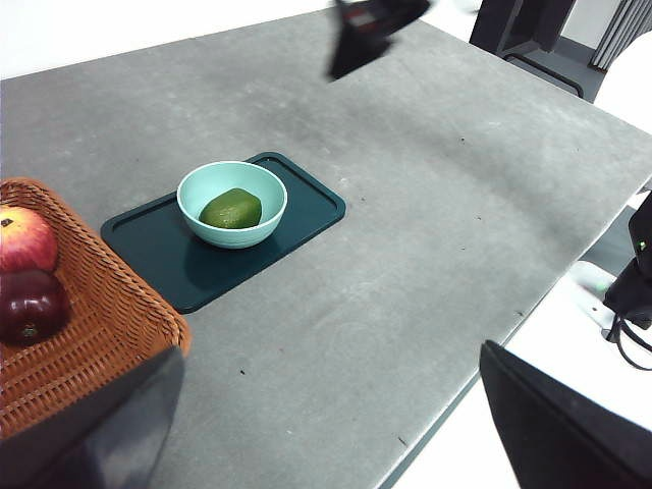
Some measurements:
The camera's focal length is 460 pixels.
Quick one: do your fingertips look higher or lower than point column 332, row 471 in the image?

higher

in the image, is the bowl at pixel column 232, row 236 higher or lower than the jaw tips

higher

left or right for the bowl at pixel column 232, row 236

left

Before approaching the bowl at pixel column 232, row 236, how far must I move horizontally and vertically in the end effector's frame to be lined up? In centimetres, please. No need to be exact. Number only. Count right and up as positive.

-11, -9

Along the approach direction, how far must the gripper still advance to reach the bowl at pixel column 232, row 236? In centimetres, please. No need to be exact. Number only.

36

